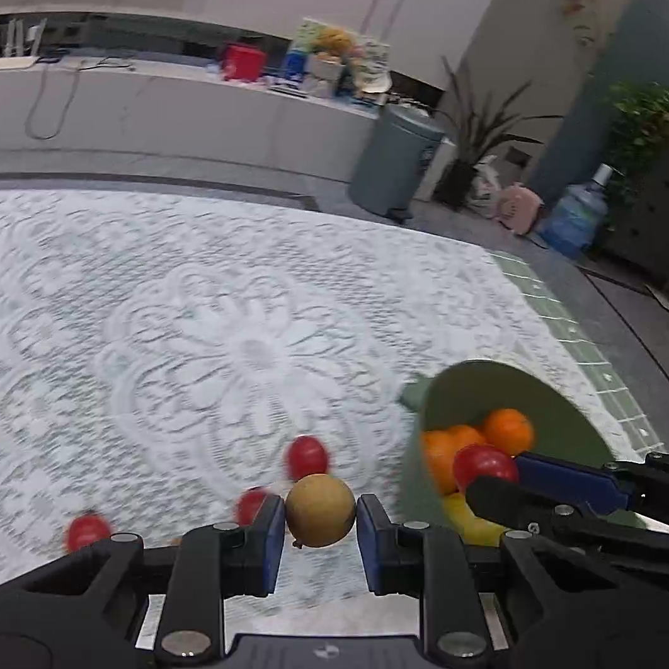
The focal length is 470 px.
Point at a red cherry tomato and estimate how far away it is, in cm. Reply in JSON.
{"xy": [307, 456], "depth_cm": 31.0}
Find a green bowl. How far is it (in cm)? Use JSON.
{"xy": [465, 390], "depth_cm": 34.8}
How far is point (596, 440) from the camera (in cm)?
34.7
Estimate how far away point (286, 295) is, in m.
0.457
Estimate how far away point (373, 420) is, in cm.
38.6
